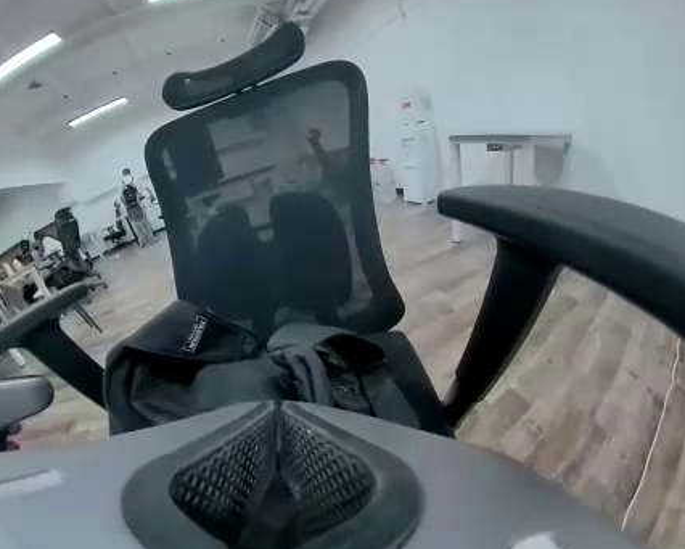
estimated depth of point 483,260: 1.5 m
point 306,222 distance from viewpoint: 0.4 m
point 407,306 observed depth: 1.2 m
